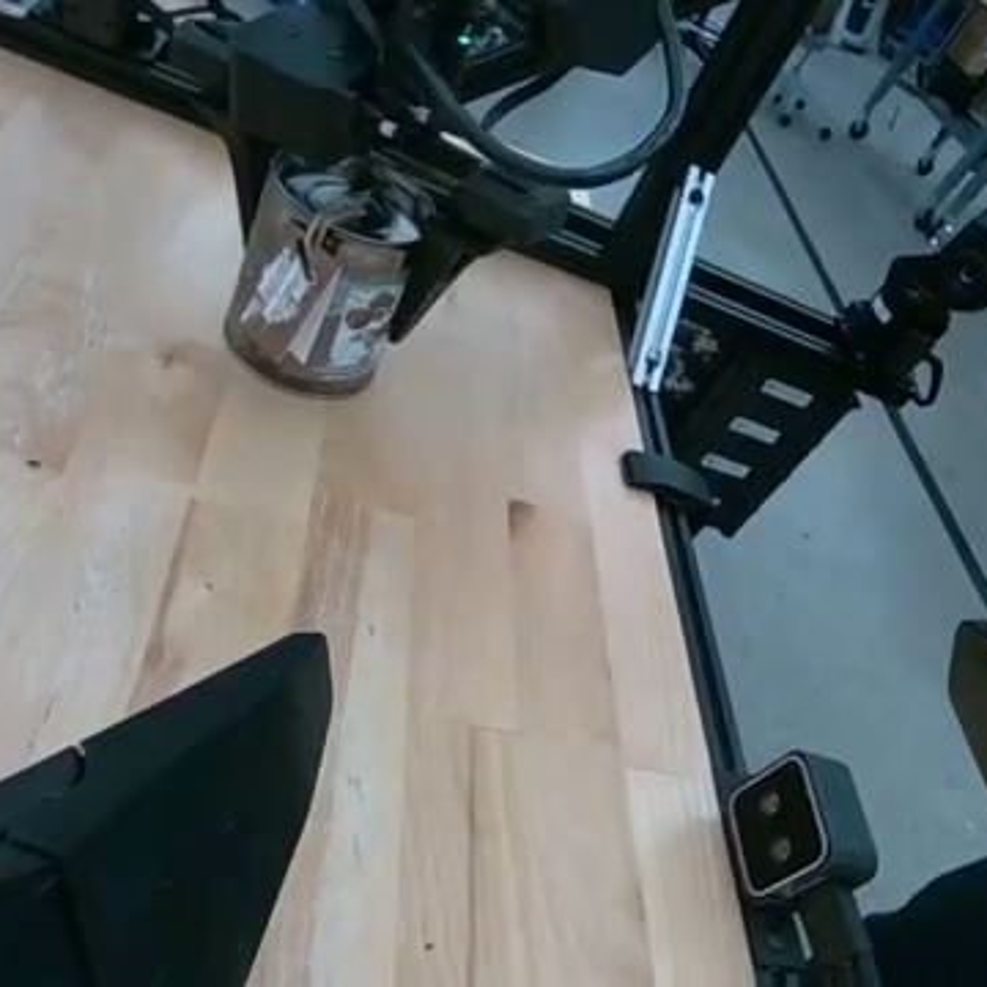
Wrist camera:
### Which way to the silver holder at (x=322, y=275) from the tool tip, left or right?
Relative to the end effector, the silver holder at (x=322, y=275) falls on the left.

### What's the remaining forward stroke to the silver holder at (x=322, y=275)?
The forward distance from the fingertips along the gripper's axis to the silver holder at (x=322, y=275) is 296 millimeters.

